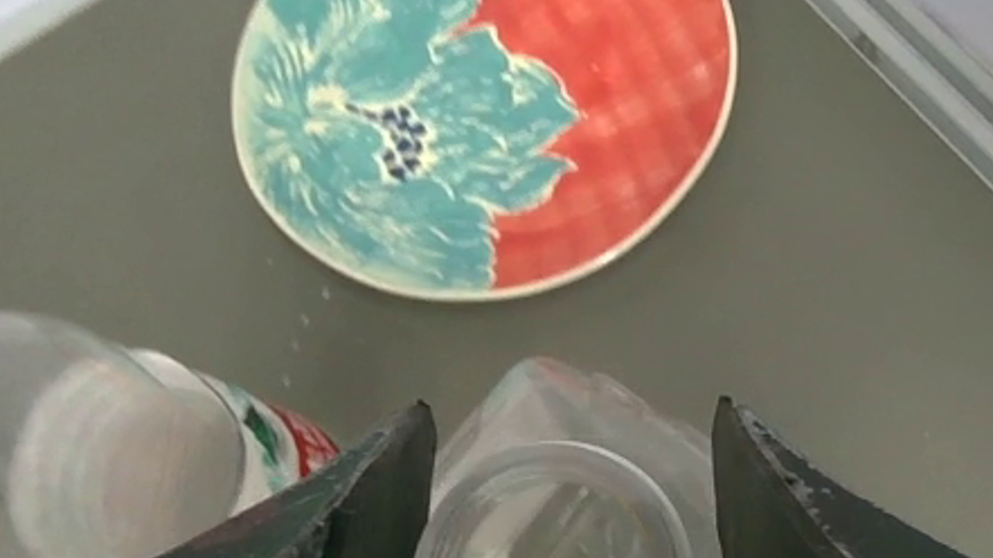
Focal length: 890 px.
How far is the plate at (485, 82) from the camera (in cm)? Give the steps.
Actual size ≈ 21.7 cm
Edges: (232, 91), (736, 63)
Apparent size = √((736 - 232)² + (91 - 63)²) = 505 px
Distance from the camera = focal length · actual size / apparent size = 890 · 21.7 / 505 = 38.2 cm
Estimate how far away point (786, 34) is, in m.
0.40
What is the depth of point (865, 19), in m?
0.40
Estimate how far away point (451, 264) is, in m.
0.35
